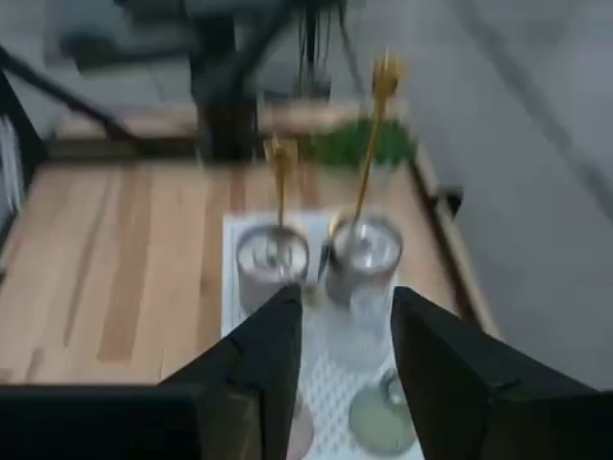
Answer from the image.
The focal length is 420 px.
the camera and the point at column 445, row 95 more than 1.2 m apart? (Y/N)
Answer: Y.
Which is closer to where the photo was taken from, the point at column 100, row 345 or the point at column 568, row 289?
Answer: point at column 100, row 345
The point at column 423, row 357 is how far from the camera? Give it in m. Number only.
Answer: 0.08
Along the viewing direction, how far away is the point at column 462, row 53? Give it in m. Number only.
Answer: 2.97
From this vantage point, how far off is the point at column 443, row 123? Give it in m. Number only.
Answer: 2.40
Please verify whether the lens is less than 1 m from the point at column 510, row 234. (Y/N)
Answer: N.
